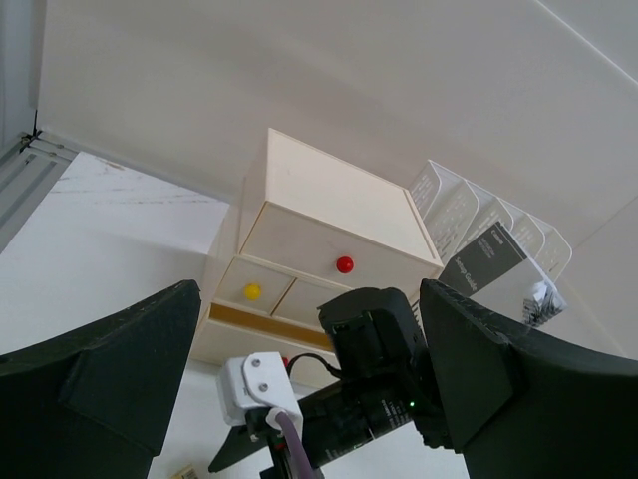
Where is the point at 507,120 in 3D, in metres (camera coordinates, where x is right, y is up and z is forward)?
(0.354, 0.237, 0.736)

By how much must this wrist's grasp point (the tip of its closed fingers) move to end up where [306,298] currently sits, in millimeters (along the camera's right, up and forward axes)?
(-13, -49, 323)

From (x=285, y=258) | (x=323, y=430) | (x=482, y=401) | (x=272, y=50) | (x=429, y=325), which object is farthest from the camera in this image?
(x=272, y=50)

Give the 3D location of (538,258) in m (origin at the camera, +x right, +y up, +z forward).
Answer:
(0.411, -0.026, 0.734)

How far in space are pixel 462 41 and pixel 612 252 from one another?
0.631 meters

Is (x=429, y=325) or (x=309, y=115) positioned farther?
(x=309, y=115)

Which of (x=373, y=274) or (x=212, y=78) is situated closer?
(x=373, y=274)

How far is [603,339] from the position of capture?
0.868 m

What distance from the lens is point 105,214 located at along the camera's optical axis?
1.908 ft

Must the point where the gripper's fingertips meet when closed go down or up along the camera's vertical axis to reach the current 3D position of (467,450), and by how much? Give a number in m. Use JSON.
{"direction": "down", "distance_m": 0.037}

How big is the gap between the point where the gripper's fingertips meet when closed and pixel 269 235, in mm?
261

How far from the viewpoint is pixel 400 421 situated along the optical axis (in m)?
0.305

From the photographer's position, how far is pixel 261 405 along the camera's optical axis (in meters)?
0.258

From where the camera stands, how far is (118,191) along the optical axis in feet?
2.070

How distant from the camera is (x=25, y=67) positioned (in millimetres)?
595

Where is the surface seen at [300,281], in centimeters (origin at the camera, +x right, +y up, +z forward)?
(-2.5, -4.2, 45.2)

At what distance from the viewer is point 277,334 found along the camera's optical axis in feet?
1.559

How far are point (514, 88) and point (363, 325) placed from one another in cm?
61.7

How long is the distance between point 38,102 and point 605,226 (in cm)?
120.6

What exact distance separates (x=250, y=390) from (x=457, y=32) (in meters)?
0.636

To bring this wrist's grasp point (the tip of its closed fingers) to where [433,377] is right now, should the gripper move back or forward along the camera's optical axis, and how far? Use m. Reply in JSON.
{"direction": "forward", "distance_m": 0.149}

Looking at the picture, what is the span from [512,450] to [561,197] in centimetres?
94.8

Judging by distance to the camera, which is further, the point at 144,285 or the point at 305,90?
the point at 305,90

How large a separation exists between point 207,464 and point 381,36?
2.105 ft

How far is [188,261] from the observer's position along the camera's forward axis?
0.597 meters

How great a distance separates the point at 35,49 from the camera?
0.586 m

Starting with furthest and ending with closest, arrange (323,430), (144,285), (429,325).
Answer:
(144,285) → (323,430) → (429,325)
